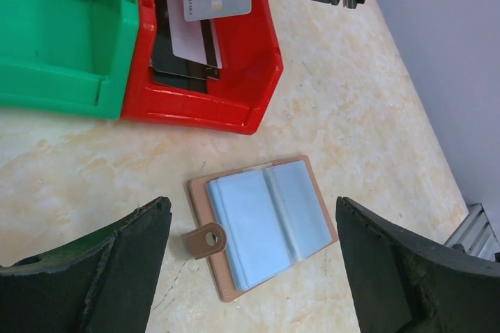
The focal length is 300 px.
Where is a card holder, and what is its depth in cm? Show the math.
Position in the image: (259, 203)
Edges: (235, 170), (275, 275)
Size in pixels = √((275 − 235)² + (275 − 170)²) = 112 px
Real size ≈ 10.0 cm
Distance = focal length × real size ÷ size in pixels = 300 × 10.0 ÷ 112 = 26.8 cm
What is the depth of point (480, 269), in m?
0.063
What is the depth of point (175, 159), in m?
0.255
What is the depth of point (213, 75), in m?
0.296
